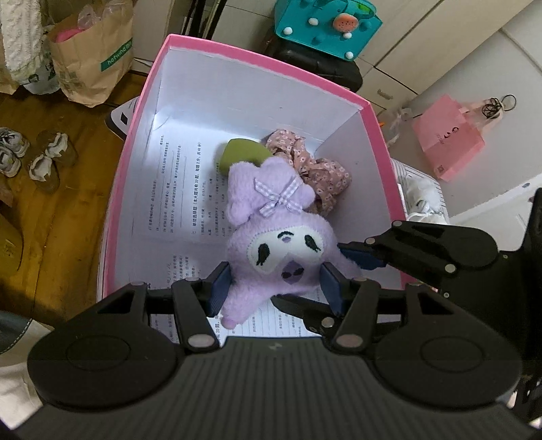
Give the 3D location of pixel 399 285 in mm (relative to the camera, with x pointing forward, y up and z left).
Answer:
(181, -62, -103)

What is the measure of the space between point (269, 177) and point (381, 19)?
0.946m

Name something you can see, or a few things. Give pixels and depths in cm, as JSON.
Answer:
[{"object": "pink bag", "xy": [446, 135], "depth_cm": 83.7}, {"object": "purple plush toy", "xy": [281, 237], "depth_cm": 15.6}, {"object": "crumpled floral cloth", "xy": [322, 169], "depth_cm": 24.5}, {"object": "pink box", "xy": [263, 60], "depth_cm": 18.3}, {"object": "teal bag", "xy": [325, 23], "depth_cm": 58.1}]

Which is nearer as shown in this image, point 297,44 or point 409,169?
point 409,169

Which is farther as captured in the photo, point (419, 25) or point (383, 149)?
point (419, 25)

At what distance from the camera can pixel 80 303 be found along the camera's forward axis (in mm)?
602

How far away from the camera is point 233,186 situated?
0.553ft

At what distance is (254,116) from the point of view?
0.247 metres

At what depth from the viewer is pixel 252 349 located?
0.055 metres

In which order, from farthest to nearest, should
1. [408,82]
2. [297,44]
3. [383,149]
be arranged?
[408,82] > [297,44] > [383,149]

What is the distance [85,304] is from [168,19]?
1.096 metres

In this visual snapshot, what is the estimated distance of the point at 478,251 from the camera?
123mm

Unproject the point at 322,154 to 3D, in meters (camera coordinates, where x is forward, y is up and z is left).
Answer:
(0.295, 0.066, -0.059)

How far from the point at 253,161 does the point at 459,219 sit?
40.30 inches

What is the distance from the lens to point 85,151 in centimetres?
76.1

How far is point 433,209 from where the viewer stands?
32.5 cm

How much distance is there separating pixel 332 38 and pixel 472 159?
70.8 centimetres

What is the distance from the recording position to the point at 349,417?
3.3cm
